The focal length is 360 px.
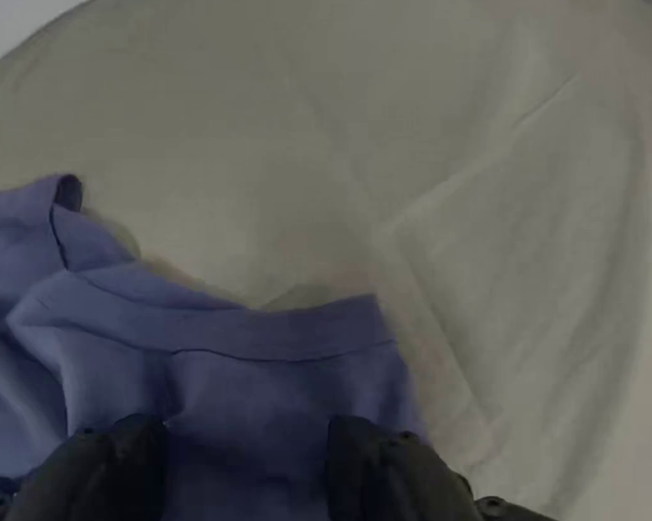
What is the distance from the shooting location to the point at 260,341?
169 millimetres

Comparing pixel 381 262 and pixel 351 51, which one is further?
pixel 351 51

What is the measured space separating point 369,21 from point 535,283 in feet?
0.728

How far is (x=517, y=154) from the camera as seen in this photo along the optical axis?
0.544ft

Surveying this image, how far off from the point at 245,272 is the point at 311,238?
3.2 cm

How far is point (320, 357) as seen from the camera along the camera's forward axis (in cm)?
16.5

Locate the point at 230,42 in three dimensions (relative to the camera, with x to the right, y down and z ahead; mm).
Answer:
(-69, -178, 251)

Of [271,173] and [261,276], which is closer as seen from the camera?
[261,276]

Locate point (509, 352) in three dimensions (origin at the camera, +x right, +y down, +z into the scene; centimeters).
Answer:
(7.1, 3.4, 12.5)

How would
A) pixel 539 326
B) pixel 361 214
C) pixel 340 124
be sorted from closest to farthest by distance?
pixel 539 326, pixel 361 214, pixel 340 124

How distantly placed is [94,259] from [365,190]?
0.169 meters

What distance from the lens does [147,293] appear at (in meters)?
0.182

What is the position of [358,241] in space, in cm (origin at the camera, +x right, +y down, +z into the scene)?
(1.4, -0.8, 15.1)

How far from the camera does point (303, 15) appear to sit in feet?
0.848

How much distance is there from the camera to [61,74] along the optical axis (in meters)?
0.294

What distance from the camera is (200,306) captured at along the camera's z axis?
0.564 ft

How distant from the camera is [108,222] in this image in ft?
0.554

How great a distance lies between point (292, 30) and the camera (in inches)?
9.75

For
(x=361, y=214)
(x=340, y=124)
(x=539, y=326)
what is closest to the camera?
(x=539, y=326)

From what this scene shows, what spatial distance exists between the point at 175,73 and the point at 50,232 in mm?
155

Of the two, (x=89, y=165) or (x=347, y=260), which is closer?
(x=347, y=260)

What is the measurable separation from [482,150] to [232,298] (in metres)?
0.140

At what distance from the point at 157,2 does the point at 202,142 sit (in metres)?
0.353
